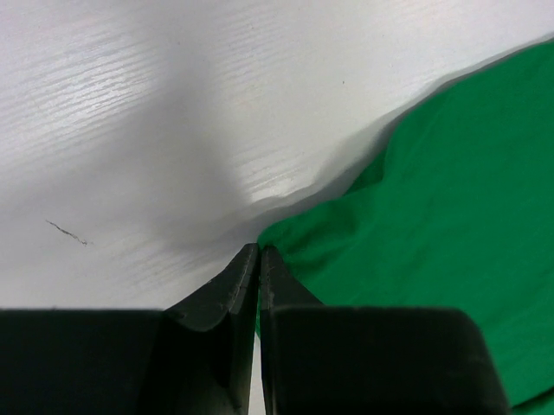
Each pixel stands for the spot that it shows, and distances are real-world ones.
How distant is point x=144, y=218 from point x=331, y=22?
4.3 in.
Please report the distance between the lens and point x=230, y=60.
5.0 in.
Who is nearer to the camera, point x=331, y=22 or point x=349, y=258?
Point x=331, y=22.
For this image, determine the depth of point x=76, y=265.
5.7 in.
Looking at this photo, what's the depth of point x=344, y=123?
5.9 in.
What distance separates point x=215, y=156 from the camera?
5.5 in.
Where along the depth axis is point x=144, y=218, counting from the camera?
5.6 in.
